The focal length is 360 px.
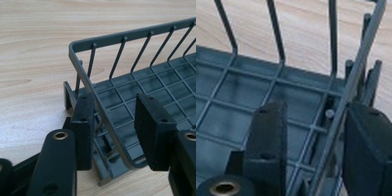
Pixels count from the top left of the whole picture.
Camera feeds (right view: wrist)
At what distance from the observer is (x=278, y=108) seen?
0.095m

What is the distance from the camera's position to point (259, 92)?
19.7cm

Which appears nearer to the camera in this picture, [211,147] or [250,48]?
[211,147]

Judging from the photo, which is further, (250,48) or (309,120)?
(250,48)

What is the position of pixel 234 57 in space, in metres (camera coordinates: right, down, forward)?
(-0.034, -0.023, 0.209)

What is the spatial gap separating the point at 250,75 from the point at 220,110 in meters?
0.025

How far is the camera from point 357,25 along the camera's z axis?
0.251m

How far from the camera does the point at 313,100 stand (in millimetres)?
188

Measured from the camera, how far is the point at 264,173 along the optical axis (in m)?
0.074

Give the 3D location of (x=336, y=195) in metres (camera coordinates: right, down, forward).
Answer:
(0.020, 0.047, 0.171)

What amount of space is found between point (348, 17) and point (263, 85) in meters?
0.093

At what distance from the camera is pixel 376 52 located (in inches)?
9.35

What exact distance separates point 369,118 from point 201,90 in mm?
132

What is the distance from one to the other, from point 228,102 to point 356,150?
11.6 centimetres

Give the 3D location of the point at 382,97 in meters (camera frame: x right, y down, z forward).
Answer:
(0.054, 0.000, 0.220)

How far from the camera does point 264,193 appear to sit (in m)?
0.075

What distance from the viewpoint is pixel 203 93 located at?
202 mm

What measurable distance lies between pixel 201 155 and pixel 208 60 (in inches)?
2.24

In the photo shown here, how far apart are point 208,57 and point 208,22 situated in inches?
2.61

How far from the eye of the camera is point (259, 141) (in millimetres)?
80
